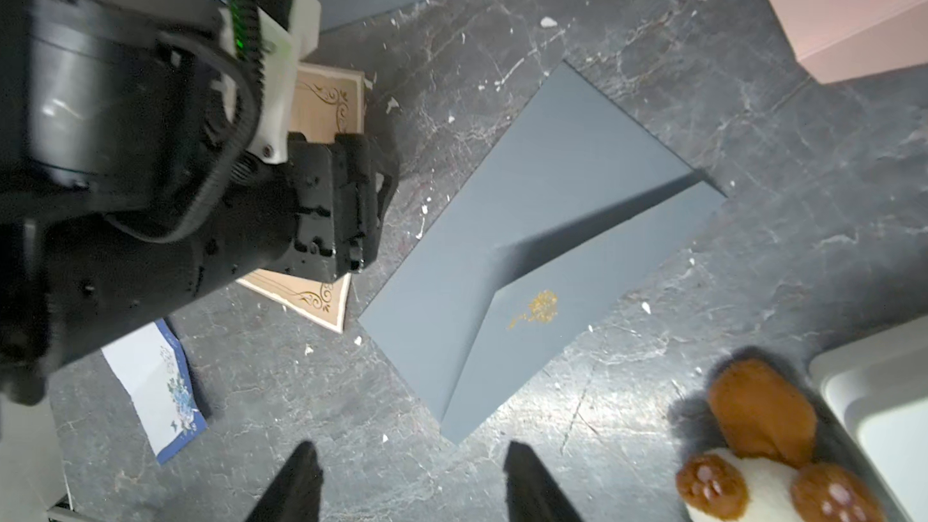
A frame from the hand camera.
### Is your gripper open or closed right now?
My gripper looks open, with a clear gap between the two dark fingers at the bottom edge of the view.

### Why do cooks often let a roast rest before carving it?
Resting lets the juices settle back into the meat, so less of them run out when it's cut.

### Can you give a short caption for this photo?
A grey envelope with a gold floral design lies on a dark marbled surface, with a robot arm and a plush toy nearby.

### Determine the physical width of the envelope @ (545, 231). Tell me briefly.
4.4 inches or so.

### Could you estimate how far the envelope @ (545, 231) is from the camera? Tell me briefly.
It's about 10.3 inches away.

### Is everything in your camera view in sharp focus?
No, the envelope and the surface are fairly clear, but the fingertips at the bottom edge are blurry.

